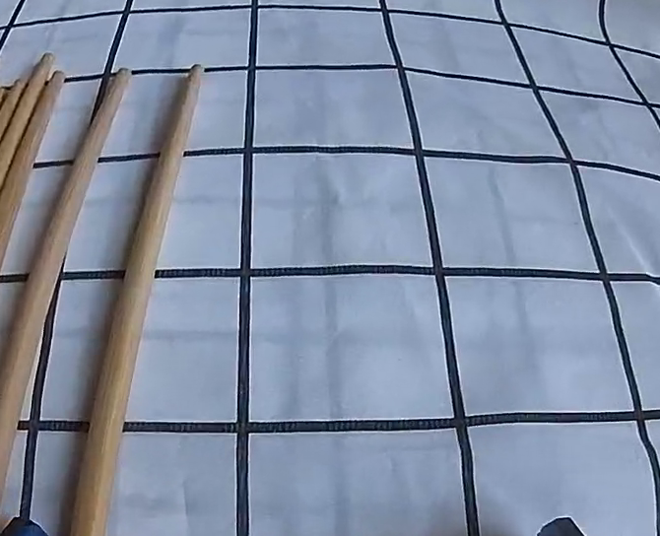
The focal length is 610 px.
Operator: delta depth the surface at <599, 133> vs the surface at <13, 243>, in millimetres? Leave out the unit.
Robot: 39
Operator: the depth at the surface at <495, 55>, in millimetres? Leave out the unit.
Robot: 193
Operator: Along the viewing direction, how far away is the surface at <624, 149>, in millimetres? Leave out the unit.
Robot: 173
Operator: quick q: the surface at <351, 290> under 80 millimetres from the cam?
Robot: nope
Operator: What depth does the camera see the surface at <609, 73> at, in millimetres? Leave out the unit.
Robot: 197
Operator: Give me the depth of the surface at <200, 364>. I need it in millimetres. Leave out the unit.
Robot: 123
